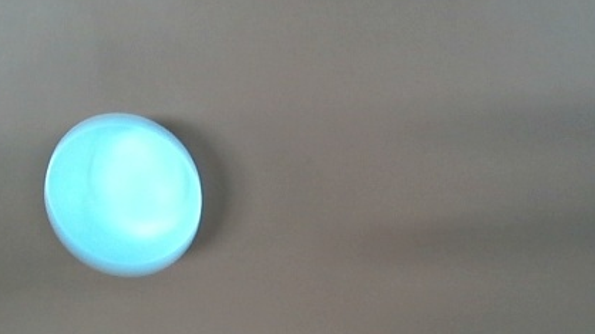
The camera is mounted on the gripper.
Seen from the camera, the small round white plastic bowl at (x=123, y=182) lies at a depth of 45.0cm.
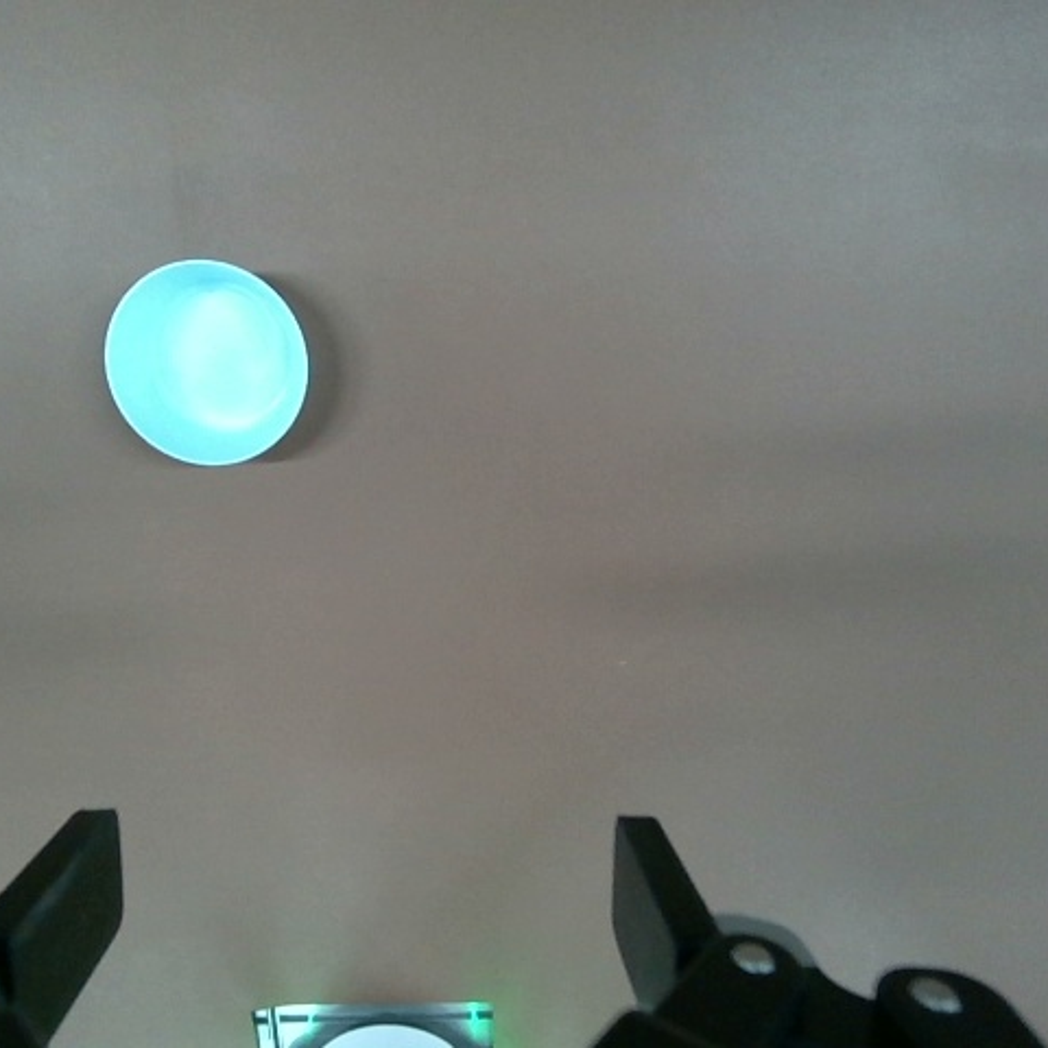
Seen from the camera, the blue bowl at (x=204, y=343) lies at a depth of 53.2cm.
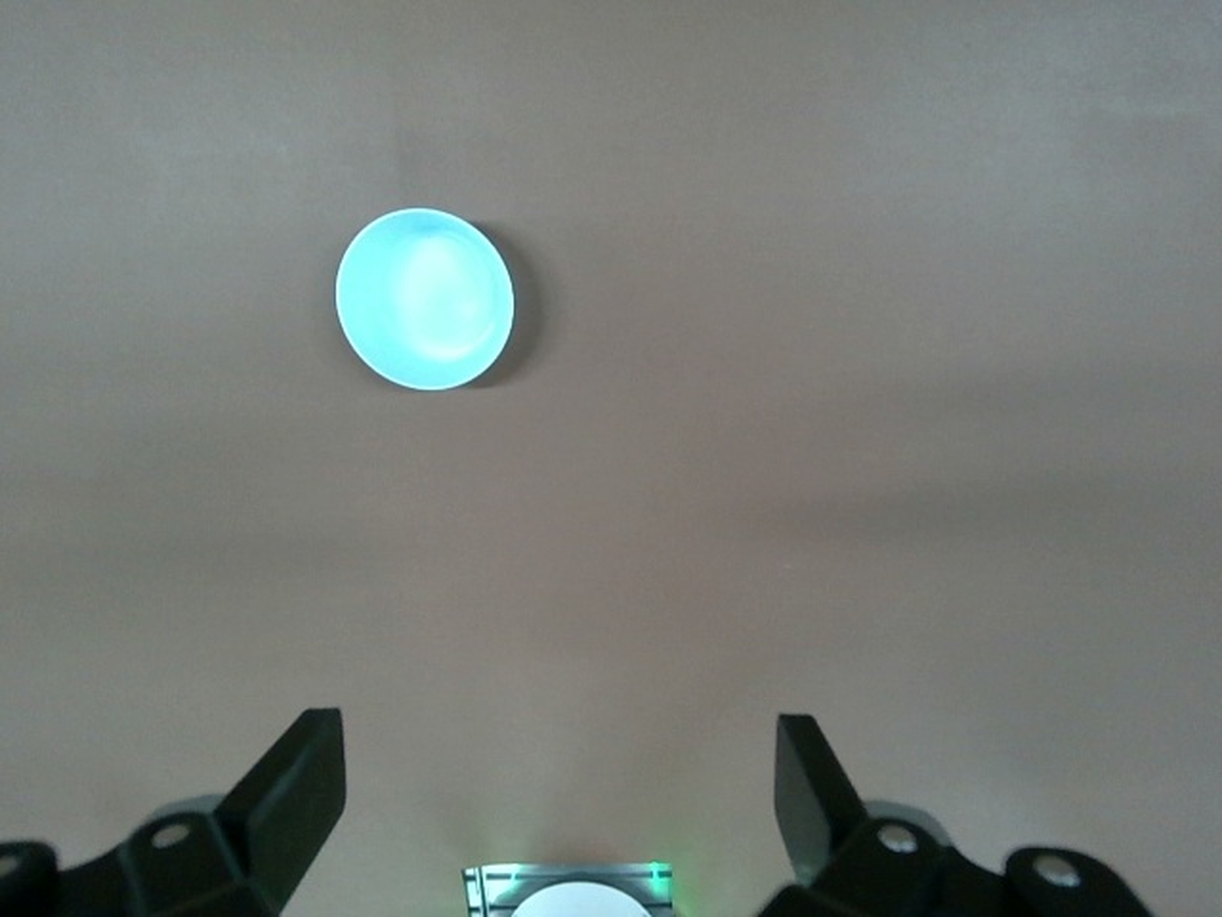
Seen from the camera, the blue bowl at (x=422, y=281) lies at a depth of 53.1cm.
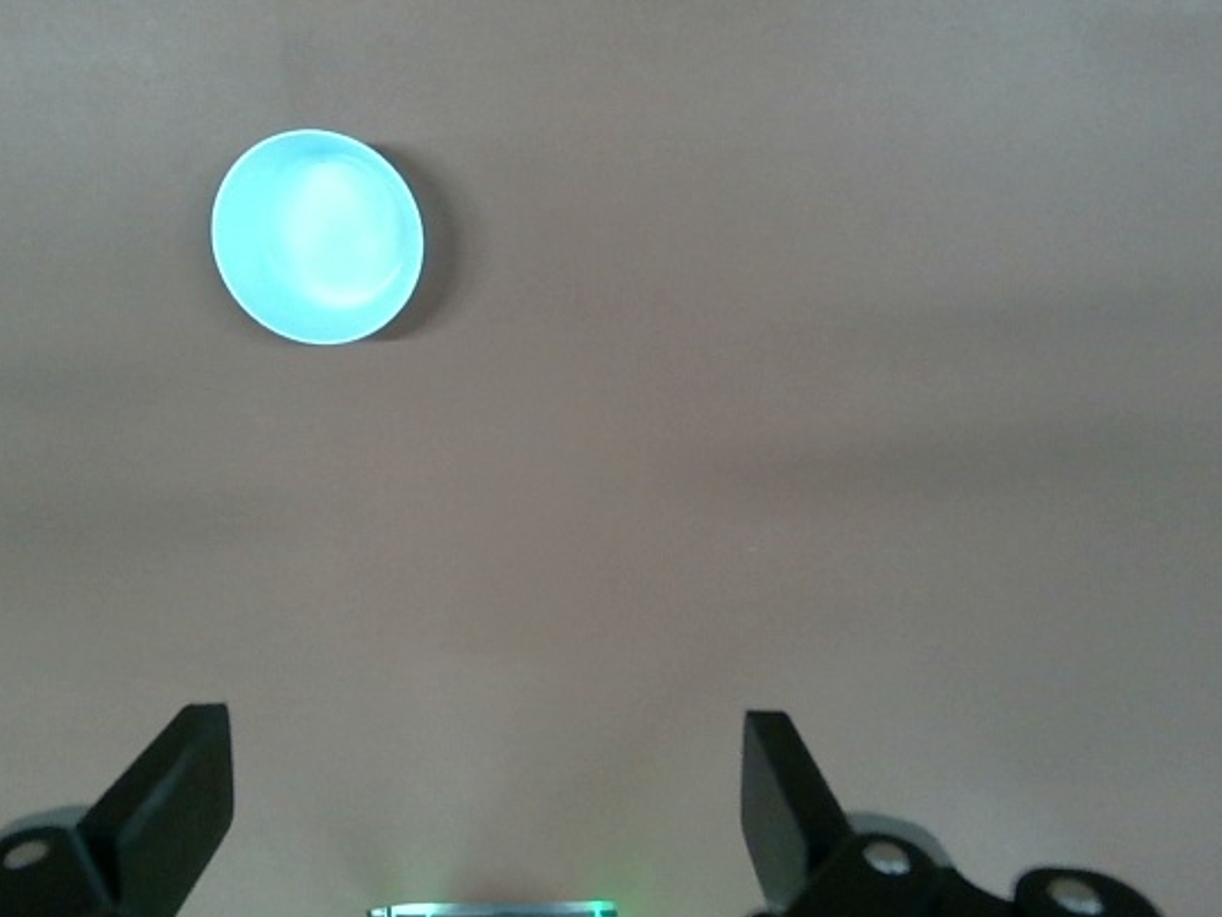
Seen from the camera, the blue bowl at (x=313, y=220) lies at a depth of 52.9cm.
